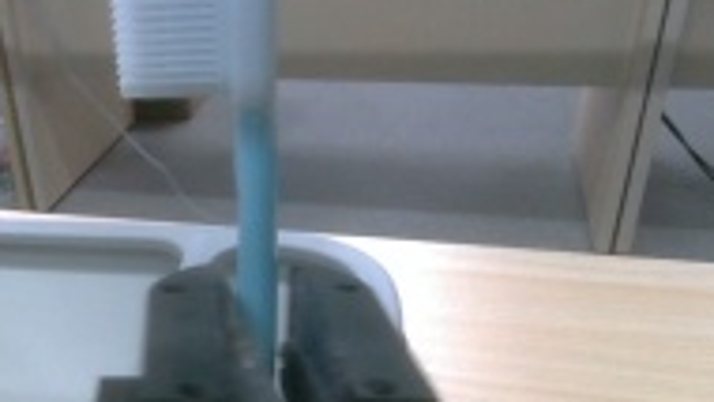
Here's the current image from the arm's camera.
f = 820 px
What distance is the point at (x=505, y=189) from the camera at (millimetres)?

1918 millimetres

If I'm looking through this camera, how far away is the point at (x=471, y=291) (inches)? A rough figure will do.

14 inches

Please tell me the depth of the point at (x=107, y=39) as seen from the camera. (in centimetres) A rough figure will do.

155 centimetres

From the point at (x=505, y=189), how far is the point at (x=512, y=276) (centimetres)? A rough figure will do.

157 centimetres

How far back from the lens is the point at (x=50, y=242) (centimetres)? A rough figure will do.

16 centimetres

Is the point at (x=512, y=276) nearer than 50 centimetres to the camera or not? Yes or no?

yes

